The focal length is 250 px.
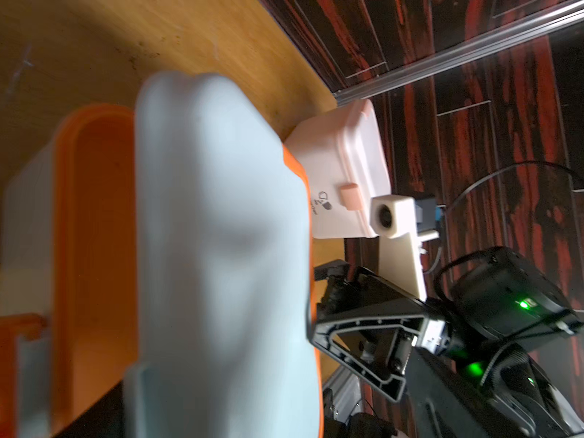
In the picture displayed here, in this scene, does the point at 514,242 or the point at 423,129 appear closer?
the point at 514,242

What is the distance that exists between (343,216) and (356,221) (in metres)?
0.025

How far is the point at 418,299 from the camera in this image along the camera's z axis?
0.661ft

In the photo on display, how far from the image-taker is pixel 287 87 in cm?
51.9

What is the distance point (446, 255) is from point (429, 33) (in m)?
0.493

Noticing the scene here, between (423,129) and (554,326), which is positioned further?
(423,129)

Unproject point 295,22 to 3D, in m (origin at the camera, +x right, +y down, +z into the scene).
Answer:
(0.007, -0.384, 0.517)

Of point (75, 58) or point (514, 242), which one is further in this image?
point (514, 242)

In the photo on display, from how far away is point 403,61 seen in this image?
66.0 centimetres

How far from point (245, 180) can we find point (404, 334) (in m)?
0.161

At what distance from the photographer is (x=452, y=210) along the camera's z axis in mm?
628

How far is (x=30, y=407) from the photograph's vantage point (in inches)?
3.42

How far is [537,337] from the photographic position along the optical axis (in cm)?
19.9

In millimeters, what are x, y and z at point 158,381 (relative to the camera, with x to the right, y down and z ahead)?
(-45, 51, 80)

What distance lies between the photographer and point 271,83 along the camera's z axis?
18.35 inches

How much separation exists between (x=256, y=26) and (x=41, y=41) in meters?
0.343

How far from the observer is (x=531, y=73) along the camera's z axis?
57.1cm
